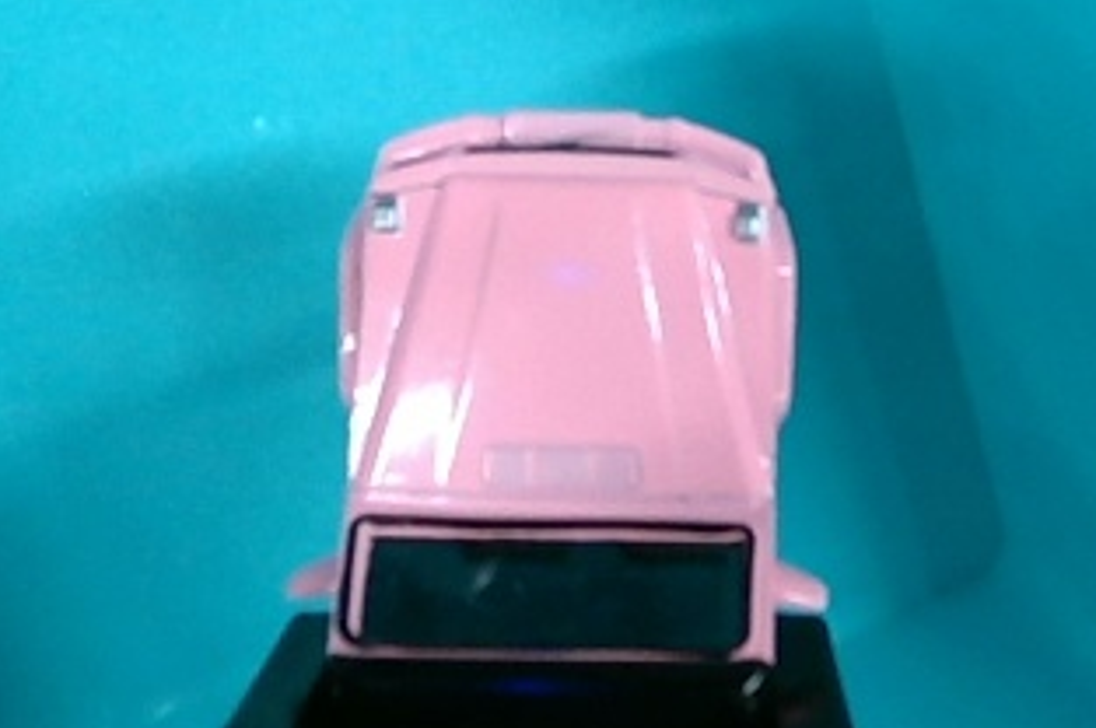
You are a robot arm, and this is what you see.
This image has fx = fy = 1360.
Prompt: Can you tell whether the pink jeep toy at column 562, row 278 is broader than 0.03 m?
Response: yes

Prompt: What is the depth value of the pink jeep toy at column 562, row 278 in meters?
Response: 0.150 m, roughly.

